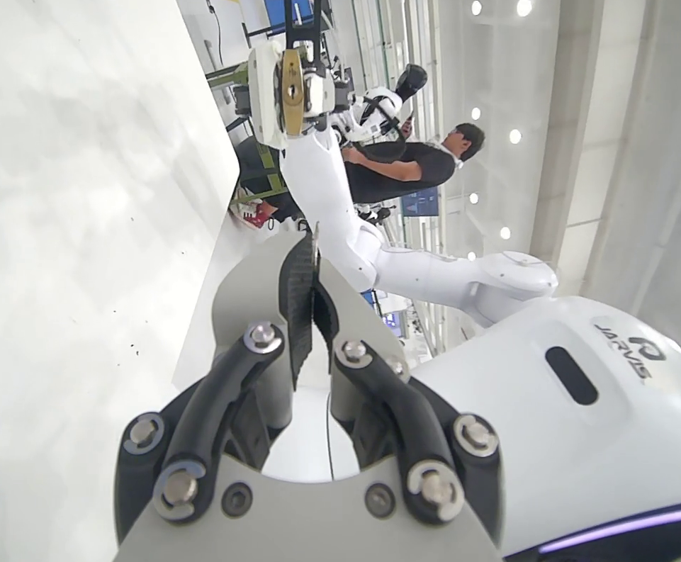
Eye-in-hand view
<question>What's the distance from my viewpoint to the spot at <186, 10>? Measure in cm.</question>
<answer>222.4 cm</answer>
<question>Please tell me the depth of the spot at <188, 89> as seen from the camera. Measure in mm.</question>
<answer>508 mm</answer>
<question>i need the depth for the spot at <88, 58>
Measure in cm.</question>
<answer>28.8 cm</answer>
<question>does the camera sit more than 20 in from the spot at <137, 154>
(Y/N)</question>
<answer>N</answer>
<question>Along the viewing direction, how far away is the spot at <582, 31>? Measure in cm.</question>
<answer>291.7 cm</answer>
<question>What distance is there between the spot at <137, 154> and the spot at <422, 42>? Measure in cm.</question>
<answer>561.4 cm</answer>
